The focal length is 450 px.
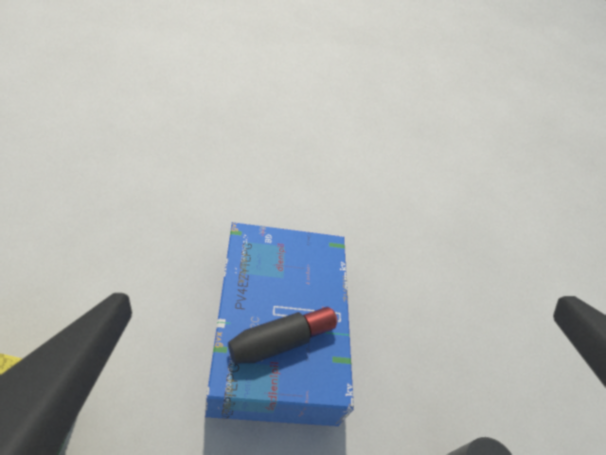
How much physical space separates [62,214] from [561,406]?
257 millimetres

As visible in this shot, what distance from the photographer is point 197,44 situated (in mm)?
338

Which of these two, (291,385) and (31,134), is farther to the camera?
(31,134)

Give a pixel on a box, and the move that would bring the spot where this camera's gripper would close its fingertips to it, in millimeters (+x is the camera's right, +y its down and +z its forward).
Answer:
[271,292], offset (-24, 7, 74)

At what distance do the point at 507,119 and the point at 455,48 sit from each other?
0.100 meters

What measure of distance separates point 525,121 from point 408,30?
0.457 ft

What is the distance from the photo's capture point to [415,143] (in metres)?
0.314

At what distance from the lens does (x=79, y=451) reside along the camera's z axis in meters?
0.163

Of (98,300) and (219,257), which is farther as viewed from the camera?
(219,257)

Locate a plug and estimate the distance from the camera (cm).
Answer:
(280, 336), 16.5 cm

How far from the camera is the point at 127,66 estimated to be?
30.5cm

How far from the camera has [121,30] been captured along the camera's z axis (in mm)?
330

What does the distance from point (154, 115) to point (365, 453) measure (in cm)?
22.3

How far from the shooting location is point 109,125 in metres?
0.268

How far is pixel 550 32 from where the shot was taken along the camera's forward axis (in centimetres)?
47.7

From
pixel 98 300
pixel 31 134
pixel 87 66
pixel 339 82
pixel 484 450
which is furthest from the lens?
pixel 339 82

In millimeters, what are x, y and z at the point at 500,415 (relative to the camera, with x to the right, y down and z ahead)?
(89, 85, 202)

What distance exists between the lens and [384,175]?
0.287 meters

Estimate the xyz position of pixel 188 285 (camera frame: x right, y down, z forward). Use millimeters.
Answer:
(-54, 28, 212)
